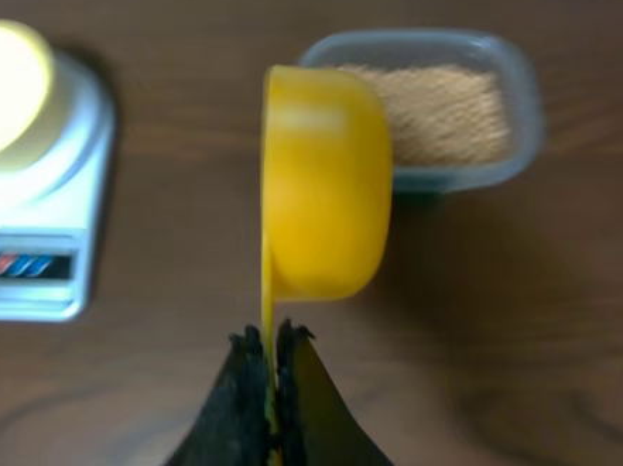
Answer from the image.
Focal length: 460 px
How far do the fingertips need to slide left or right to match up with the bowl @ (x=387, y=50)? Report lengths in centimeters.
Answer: right: 9.2 cm
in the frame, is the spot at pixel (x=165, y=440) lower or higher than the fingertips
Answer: lower
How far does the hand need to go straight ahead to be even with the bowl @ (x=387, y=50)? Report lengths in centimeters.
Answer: 28.1 cm
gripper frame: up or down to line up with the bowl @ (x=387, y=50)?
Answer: up
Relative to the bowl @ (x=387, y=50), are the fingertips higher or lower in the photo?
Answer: lower
